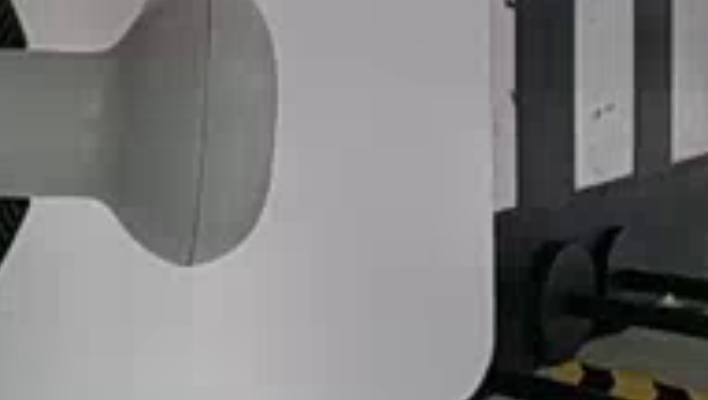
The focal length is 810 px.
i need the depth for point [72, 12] approximately 10.9 in
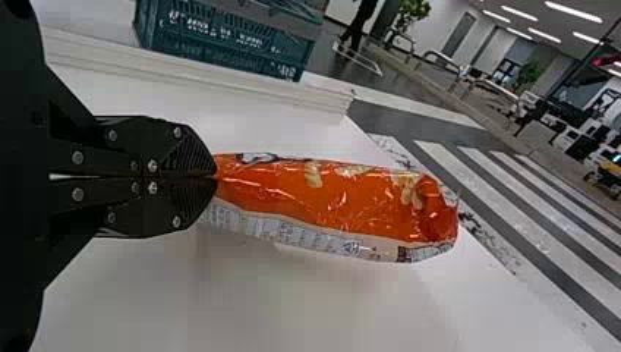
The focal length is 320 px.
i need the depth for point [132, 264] approximately 9.4 in
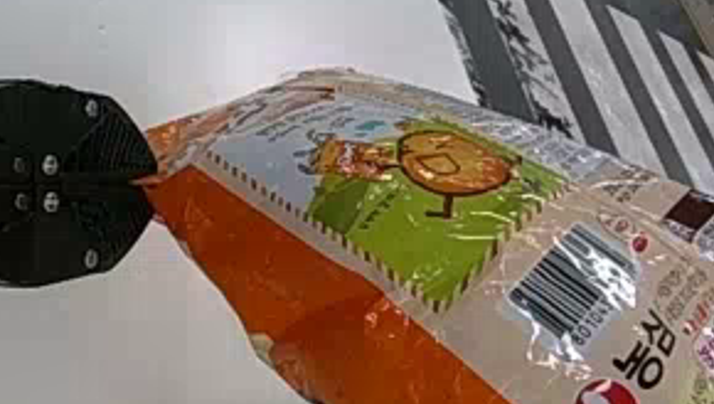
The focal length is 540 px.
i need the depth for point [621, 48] approximately 142.2 in
